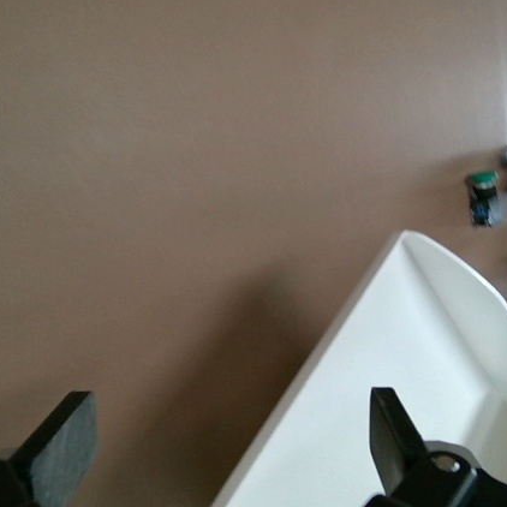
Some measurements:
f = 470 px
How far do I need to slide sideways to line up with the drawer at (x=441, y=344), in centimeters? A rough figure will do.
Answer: For the drawer at (x=441, y=344): 16 centimeters to the right.
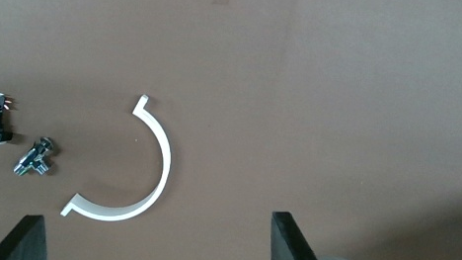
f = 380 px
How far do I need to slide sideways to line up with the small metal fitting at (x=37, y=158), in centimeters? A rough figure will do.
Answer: For the small metal fitting at (x=37, y=158): 19 centimeters to the left.
